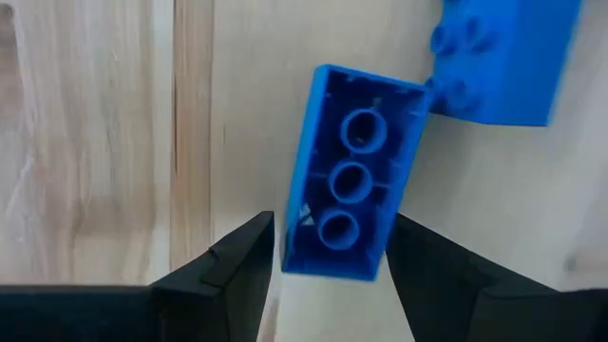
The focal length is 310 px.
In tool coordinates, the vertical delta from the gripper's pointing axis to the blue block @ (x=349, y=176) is 22 mm up.
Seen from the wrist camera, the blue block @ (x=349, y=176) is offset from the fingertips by 3 mm right.
